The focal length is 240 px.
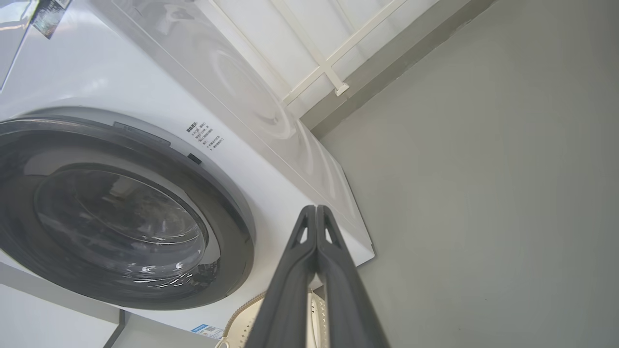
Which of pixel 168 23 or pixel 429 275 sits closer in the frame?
pixel 168 23

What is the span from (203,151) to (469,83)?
761mm

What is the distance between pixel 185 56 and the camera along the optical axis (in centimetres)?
35.5

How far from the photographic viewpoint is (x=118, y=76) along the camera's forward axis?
0.289m

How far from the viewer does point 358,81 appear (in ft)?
3.468

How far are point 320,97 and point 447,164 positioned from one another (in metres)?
0.722

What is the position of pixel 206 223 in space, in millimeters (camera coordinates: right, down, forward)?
(-160, 82, 384)

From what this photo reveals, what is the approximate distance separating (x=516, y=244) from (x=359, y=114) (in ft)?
2.478

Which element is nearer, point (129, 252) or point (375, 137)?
point (129, 252)

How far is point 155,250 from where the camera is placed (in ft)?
1.724

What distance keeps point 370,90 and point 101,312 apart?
200.8cm

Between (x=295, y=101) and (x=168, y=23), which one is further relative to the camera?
(x=295, y=101)

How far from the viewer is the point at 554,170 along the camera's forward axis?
0.402 m

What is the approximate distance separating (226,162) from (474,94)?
2.266ft

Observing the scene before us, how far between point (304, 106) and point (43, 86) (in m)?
0.959

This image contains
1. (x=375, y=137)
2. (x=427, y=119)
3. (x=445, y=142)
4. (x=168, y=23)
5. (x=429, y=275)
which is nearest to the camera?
(x=168, y=23)

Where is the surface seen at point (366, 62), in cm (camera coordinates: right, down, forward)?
(29.5, -53.5, 112.8)

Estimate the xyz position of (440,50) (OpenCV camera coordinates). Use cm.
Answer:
(52.9, -48.3, 90.1)

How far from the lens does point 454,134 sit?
614 millimetres

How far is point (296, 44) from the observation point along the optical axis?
99.4cm

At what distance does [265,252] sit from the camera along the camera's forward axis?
49.4 cm

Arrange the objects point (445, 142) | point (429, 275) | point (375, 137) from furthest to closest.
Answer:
point (375, 137)
point (445, 142)
point (429, 275)

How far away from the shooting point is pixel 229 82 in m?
0.438
